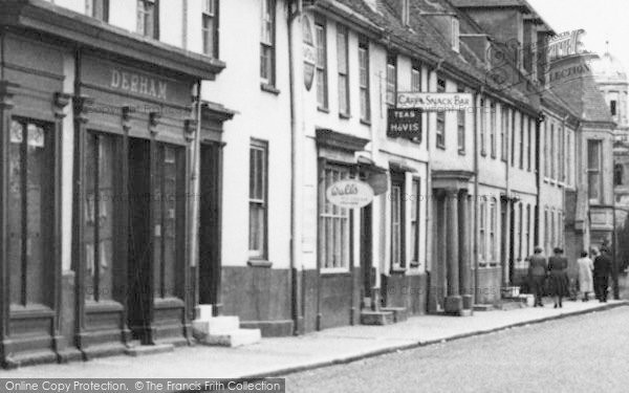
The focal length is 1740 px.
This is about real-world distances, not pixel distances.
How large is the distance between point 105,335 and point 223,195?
4.76 meters

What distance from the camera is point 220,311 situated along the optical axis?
25578 millimetres

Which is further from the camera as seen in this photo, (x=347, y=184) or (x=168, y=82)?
(x=347, y=184)

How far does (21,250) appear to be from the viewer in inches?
775

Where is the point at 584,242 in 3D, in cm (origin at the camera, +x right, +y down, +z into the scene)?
(1007, 172, 6506)

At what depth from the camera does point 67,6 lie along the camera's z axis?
20.5 metres

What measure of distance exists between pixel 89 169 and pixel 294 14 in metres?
8.08

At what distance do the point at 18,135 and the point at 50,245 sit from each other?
1432 millimetres

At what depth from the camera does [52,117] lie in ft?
65.9

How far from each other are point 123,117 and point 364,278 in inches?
524

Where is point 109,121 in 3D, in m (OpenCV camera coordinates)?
(-2.55, -0.94, 21.70)

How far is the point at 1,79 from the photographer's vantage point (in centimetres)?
1894

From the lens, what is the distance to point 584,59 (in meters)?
49.4

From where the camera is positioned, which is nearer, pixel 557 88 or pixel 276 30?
pixel 276 30

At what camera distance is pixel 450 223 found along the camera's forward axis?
134 feet

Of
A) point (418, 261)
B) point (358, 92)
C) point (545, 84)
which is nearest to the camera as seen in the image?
point (358, 92)

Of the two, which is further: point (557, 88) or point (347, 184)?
point (557, 88)

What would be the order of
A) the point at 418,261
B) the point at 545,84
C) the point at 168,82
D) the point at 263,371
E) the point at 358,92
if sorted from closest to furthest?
the point at 263,371
the point at 168,82
the point at 358,92
the point at 418,261
the point at 545,84

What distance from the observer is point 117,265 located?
22.3m

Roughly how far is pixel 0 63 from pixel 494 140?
30768 mm

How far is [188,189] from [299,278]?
536 cm

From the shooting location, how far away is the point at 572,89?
67.8 meters

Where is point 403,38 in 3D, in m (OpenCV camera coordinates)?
(1.87, -3.35, 36.91)
